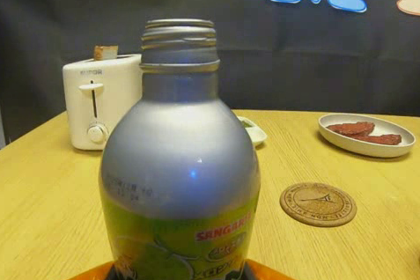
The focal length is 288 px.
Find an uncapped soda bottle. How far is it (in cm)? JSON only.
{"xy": [181, 195], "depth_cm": 8.5}
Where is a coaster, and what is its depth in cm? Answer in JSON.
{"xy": [318, 203], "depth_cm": 30.2}
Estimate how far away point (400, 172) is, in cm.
35.0
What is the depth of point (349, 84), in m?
0.723
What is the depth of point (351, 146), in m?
0.415
